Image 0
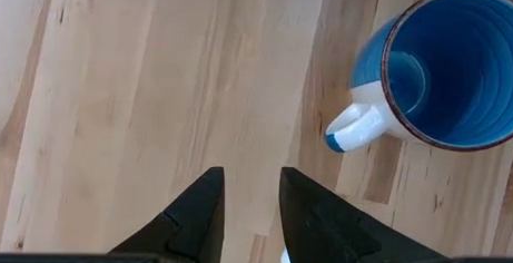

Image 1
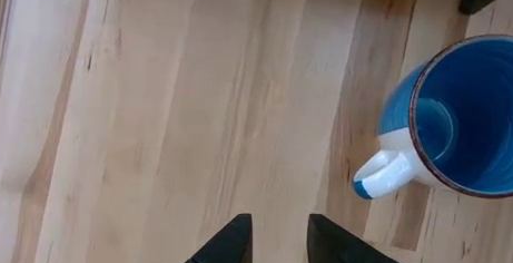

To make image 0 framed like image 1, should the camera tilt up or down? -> up
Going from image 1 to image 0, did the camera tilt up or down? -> down
